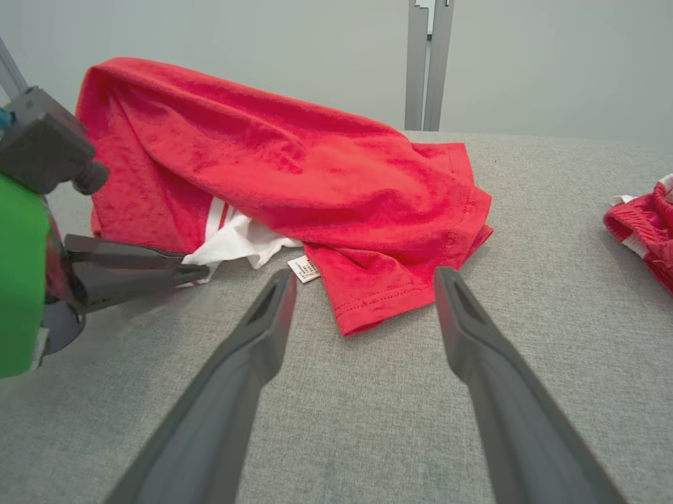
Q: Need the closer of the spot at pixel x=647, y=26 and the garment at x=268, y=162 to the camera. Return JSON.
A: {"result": "garment at x=268, y=162"}
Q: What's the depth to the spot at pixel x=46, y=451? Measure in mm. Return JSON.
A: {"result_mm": 197}
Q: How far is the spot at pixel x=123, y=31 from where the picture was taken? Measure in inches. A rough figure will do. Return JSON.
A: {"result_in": 29}
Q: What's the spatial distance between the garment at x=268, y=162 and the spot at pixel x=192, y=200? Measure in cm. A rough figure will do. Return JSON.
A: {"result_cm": 6}
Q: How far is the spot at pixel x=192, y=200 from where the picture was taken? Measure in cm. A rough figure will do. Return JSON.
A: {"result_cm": 27}
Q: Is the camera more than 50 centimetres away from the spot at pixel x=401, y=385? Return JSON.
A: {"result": false}
